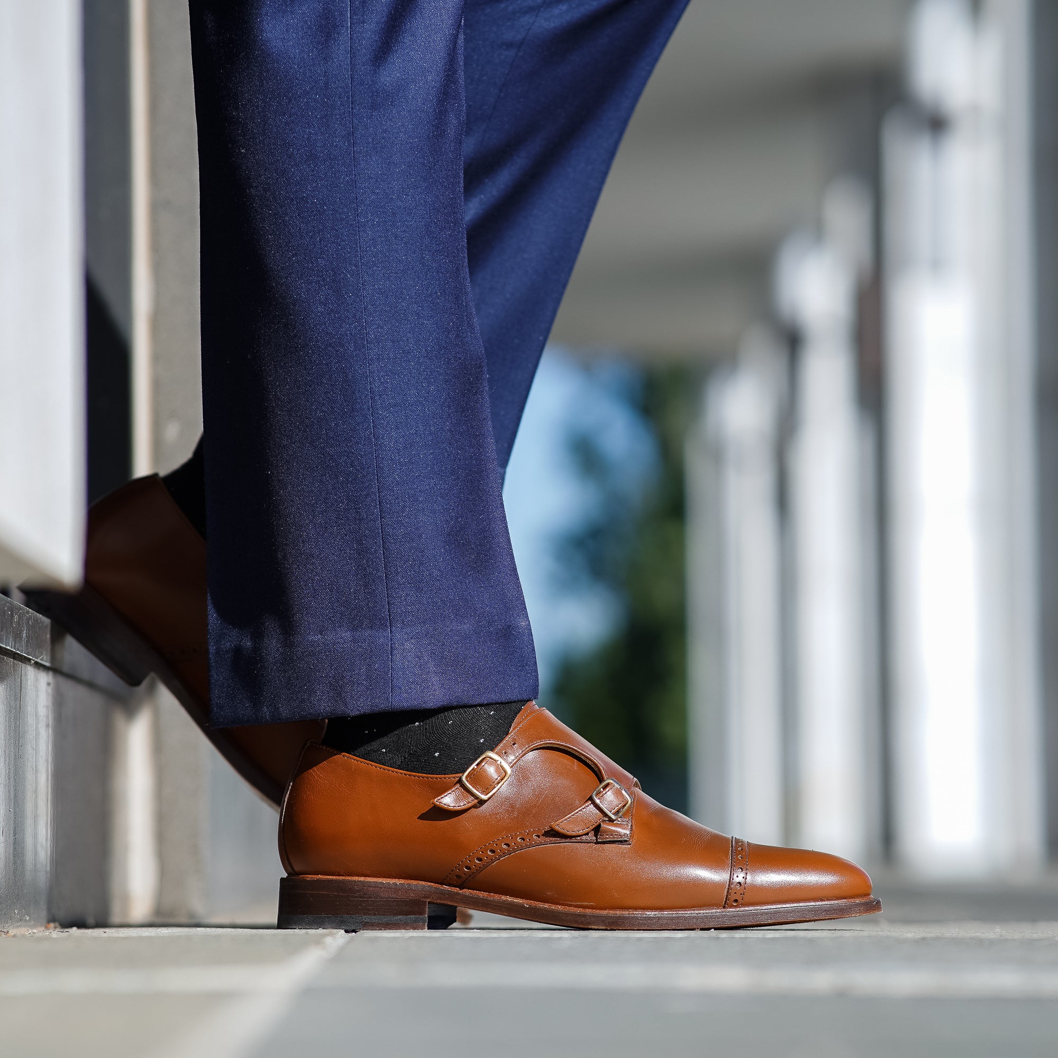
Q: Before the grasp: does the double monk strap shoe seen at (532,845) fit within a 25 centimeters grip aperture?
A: Yep
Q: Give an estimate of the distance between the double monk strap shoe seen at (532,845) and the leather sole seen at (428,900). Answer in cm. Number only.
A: 6.1
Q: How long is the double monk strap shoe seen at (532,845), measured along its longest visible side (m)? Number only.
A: 0.300
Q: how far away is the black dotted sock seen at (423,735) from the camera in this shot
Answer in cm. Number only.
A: 118.8
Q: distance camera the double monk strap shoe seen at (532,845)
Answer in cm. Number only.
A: 118.7
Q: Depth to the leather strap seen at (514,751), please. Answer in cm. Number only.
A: 118.9
